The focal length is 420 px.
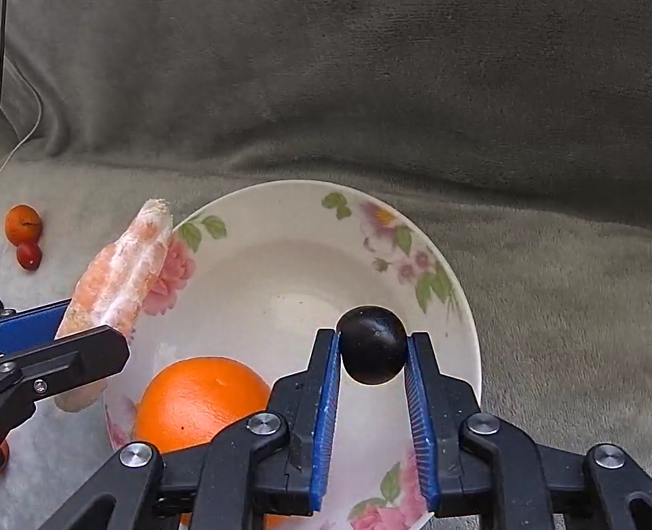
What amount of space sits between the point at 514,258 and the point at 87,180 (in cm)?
32.1

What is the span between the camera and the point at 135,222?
16.6cm

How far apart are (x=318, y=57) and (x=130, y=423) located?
0.195 m

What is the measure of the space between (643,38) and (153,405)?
223 millimetres

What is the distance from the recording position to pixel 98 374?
0.136 metres

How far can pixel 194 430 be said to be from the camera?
130 millimetres

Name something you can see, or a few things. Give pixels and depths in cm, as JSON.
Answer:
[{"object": "grey cushion", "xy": [432, 13], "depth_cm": 13.0}, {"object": "pomelo segment", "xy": [120, 277], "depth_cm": 14.9}, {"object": "orange", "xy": [202, 407], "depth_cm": 13.6}, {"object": "dark round plum", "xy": [371, 345], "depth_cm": 11.6}]

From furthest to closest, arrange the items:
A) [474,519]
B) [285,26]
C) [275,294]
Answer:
[275,294] → [285,26] → [474,519]

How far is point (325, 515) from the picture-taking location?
14.7cm

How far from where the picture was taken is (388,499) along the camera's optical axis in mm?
138

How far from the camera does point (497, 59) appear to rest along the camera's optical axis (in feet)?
0.450

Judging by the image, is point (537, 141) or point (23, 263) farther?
point (23, 263)

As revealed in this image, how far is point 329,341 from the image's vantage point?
11.3cm

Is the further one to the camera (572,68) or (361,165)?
(361,165)

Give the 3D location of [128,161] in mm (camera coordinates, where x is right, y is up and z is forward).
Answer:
(-168, 83, 316)

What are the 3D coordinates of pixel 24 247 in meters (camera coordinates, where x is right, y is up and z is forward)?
(-0.252, 0.009, 0.281)

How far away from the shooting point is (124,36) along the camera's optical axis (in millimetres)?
195

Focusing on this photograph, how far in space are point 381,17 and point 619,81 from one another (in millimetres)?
97
